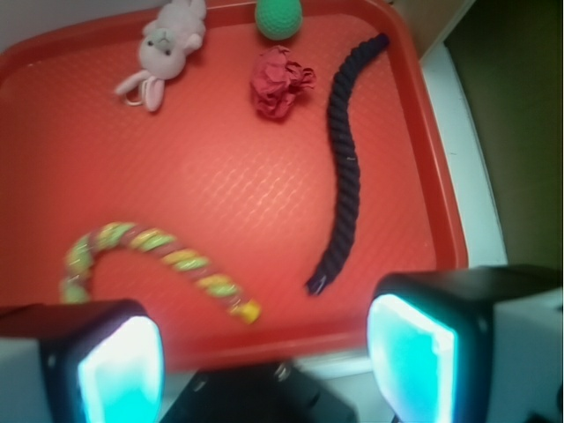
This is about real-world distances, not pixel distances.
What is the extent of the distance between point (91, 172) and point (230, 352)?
0.600 feet

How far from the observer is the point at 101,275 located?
222 mm

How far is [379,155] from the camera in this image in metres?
0.25

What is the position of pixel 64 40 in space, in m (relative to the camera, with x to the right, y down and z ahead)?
(-0.191, -0.164, 0.251)

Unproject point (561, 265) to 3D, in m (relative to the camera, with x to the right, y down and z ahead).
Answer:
(0.216, 0.037, 0.190)

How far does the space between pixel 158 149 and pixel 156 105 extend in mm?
38

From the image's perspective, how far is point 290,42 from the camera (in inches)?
10.27

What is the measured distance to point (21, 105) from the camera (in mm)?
245

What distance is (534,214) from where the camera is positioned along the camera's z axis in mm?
209

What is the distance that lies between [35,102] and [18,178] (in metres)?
0.07

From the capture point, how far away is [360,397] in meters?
0.21

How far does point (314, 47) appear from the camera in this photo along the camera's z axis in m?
0.26

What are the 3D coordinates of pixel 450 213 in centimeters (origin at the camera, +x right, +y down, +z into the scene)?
(14.7, -0.2, 22.7)

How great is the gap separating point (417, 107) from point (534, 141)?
92mm

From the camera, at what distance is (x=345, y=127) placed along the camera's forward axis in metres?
0.24

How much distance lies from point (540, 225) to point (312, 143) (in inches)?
7.47

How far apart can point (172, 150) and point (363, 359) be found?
22.5 cm

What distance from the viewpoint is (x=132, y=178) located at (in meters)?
0.24
